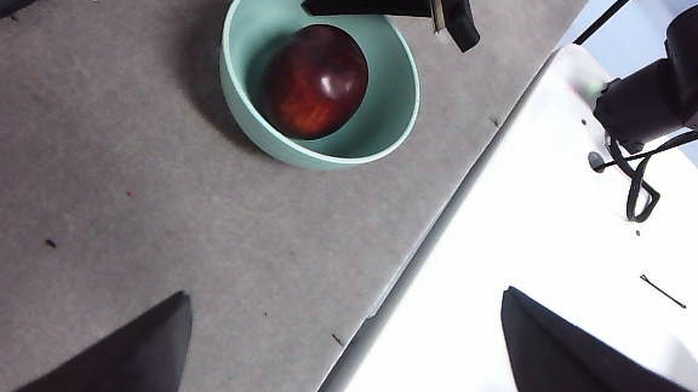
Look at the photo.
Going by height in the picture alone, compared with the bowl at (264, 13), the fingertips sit lower.
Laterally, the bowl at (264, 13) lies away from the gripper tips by 5.1 centimeters left.
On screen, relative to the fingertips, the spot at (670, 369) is lower.
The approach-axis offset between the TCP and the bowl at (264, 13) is 23.3 centimeters.
